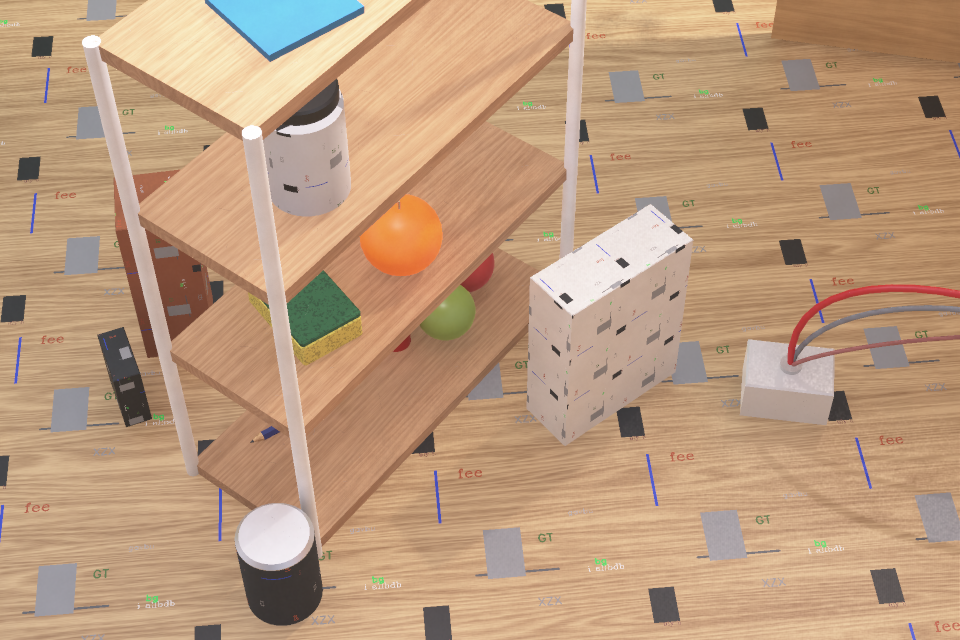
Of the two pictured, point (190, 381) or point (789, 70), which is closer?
point (190, 381)

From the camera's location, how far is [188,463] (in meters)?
1.725

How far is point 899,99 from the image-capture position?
209.8cm

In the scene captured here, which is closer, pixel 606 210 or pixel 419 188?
pixel 419 188

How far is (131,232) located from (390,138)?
0.241 metres

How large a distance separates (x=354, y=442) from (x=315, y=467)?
0.050 m

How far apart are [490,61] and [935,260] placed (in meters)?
0.648

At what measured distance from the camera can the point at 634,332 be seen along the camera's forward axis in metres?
1.704

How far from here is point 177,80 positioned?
127.3 cm

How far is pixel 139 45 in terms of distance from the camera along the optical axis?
1299 millimetres

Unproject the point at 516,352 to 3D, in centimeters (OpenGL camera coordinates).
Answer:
(4.0, -3.5, -184.5)

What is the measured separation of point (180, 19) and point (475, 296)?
638mm

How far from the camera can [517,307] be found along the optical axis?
1.865 metres

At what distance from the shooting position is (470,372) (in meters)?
1.808

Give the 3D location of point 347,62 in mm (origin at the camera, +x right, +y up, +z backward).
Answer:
(-102, 198, -1298)

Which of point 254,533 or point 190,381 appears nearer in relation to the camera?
point 254,533

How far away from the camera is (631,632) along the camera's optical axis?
1.624 m
